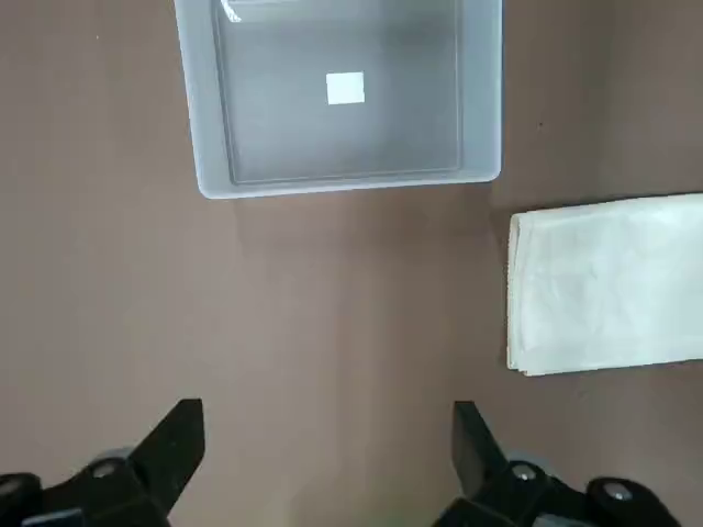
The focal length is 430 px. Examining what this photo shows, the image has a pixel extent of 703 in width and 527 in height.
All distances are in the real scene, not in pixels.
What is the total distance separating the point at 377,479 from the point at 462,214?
0.414m

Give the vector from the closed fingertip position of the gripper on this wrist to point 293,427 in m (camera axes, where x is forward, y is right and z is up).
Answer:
(0.463, -0.078, -0.180)

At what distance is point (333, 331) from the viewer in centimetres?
59.2

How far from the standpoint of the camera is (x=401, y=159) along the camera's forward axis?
55.2 cm

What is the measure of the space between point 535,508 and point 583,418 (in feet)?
2.179

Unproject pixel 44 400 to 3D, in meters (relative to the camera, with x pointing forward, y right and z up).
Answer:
(0.589, -0.431, -0.182)

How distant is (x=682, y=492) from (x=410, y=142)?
0.703 meters

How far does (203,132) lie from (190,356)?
30.5 cm

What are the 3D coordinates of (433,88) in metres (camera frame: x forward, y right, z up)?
(0.535, 0.101, 0.228)

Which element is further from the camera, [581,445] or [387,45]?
[581,445]

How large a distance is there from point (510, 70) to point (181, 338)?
55.6 cm

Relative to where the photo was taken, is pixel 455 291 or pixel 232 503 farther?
pixel 232 503

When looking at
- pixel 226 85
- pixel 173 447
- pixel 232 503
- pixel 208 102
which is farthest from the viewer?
pixel 232 503

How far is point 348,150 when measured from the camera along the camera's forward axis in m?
0.546

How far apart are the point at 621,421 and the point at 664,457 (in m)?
0.102

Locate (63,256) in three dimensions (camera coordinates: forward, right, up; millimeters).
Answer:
(550, -378, 17)

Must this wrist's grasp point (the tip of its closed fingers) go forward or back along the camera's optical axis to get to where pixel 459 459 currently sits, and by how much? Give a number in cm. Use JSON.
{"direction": "back", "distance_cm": 3.0}

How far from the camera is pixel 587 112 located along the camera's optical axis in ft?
1.801

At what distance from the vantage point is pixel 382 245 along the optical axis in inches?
22.48

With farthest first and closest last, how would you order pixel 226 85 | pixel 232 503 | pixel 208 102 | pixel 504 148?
pixel 232 503 > pixel 504 148 > pixel 226 85 > pixel 208 102

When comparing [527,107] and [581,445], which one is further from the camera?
[581,445]

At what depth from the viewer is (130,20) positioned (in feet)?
1.635

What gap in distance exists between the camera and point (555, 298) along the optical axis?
23.06 inches

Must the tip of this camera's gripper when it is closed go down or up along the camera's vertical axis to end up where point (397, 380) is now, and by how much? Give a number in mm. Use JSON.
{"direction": "down", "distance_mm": 109}

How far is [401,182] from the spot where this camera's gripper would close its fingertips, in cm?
35.3

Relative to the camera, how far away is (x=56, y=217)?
0.540 metres

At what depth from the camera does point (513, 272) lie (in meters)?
0.580
